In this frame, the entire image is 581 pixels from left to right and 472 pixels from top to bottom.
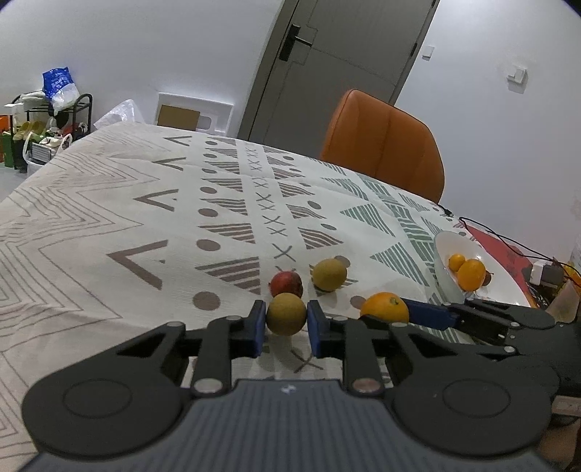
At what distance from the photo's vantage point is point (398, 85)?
143.9 centimetres

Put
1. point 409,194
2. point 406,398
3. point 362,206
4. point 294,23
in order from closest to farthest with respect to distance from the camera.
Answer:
point 406,398 < point 362,206 < point 409,194 < point 294,23

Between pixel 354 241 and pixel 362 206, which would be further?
pixel 362 206

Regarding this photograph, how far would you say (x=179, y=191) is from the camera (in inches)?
9.97

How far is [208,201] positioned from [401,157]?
71.6 cm

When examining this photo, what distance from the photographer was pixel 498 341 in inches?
5.42

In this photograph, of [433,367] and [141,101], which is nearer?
[433,367]

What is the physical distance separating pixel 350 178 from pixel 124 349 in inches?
17.35

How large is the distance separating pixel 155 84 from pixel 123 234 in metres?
1.541

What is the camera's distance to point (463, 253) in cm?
33.6

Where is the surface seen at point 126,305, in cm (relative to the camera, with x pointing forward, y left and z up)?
(14.4, 10.1, -3.9)

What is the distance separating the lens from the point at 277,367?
15.4 cm

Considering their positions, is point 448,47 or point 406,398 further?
point 448,47

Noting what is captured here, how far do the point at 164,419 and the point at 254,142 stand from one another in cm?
169.1

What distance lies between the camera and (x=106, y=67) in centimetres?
107.9

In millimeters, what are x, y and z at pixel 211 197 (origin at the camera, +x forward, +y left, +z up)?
(265, 77, 46)

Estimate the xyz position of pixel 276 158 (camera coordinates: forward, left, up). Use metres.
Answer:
(0.409, 0.018, 0.131)

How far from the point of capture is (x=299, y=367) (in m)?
0.159

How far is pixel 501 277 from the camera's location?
0.319m

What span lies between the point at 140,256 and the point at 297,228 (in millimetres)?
149

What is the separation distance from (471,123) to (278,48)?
3.596ft

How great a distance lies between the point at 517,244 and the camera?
725 millimetres

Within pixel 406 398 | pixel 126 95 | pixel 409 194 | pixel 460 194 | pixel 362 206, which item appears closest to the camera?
pixel 406 398
